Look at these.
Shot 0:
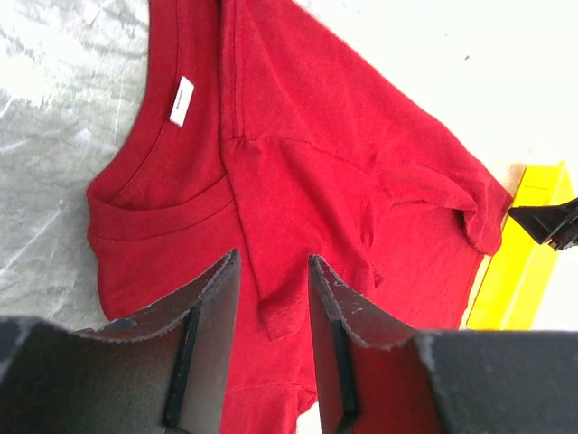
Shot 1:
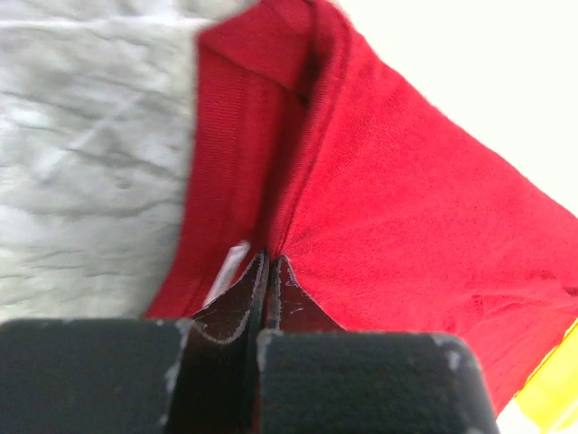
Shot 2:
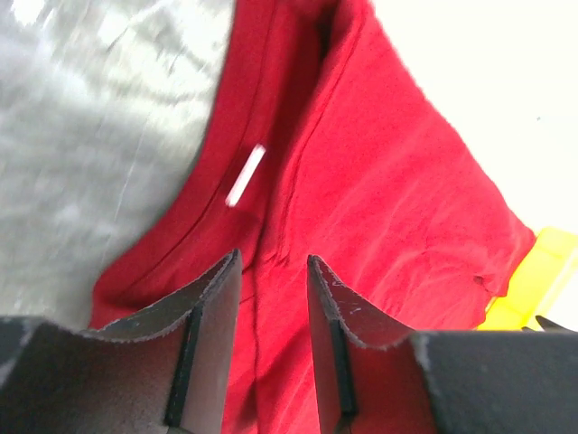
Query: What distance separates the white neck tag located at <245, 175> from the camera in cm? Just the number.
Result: 15.5
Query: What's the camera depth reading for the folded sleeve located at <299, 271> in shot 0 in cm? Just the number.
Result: 32.9
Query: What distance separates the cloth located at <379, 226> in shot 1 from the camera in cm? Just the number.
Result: 18.6
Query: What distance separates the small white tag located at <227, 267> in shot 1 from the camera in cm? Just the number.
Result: 14.7
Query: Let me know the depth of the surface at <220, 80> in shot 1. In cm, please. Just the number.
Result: 11.4
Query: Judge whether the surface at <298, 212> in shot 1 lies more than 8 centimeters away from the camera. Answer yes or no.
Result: yes
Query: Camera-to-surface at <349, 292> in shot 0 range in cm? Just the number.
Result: 10.2
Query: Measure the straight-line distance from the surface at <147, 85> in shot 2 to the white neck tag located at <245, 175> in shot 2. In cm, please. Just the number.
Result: 5.2
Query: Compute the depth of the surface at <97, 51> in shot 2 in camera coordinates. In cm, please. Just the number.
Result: 11.1
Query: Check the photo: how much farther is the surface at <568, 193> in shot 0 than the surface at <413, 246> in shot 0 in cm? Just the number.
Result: 26.7
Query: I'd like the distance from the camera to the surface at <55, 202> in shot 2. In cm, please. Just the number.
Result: 12.2
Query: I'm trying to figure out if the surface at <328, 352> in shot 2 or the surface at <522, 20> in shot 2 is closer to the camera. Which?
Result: surface at <328, 352> in shot 2
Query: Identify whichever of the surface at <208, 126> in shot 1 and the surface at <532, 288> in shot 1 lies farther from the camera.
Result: surface at <532, 288> in shot 1
